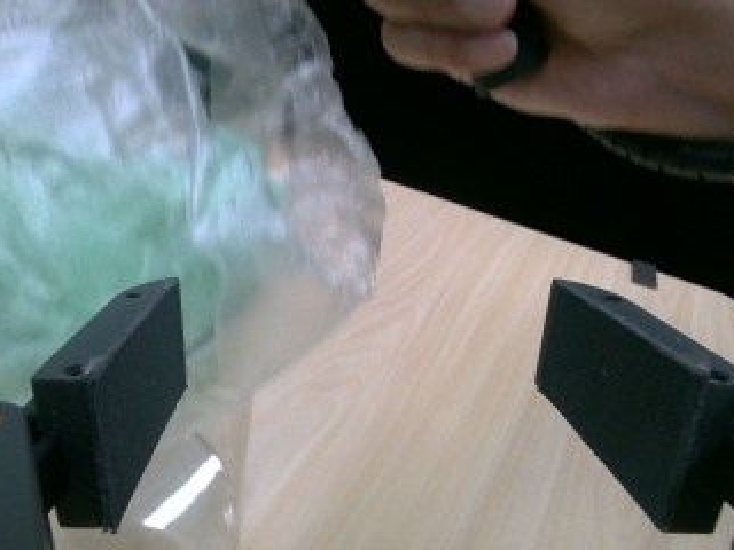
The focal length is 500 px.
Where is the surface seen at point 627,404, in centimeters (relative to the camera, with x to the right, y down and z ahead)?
(4.2, 2.1, 8.4)

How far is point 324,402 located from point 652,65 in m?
0.234

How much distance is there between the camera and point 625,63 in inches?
6.23

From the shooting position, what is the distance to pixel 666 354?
77 millimetres

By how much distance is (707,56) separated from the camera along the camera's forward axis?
5.95 inches

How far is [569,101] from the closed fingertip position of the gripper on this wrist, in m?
0.108

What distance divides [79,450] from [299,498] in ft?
0.693

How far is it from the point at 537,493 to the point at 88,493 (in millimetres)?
266

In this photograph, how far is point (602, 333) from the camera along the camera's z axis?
0.090 metres

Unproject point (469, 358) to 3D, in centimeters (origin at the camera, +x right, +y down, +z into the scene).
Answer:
(7.1, 5.9, 36.1)

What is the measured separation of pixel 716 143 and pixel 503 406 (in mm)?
202

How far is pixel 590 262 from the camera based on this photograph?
0.504m

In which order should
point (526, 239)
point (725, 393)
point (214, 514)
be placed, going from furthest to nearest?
point (526, 239)
point (214, 514)
point (725, 393)

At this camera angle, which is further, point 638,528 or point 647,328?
point 638,528

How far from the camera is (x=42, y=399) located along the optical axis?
59 millimetres

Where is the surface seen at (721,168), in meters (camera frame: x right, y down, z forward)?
(0.113, -0.034, 0.171)

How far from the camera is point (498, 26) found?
0.475ft

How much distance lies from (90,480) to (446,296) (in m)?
0.373

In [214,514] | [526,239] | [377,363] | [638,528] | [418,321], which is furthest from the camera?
[526,239]

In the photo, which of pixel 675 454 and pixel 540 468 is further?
pixel 540 468

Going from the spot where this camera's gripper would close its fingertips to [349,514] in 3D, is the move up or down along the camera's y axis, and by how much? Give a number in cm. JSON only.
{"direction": "down", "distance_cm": 11.2}

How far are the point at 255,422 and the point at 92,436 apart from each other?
237 millimetres

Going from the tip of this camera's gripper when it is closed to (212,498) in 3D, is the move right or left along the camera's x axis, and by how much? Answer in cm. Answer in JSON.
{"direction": "left", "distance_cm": 7.6}

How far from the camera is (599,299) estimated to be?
0.310ft

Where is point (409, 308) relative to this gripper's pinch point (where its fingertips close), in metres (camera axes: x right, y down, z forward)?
(0.034, 0.019, 0.287)

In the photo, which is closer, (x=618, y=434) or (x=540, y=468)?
(x=618, y=434)

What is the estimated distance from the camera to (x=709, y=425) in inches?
2.83
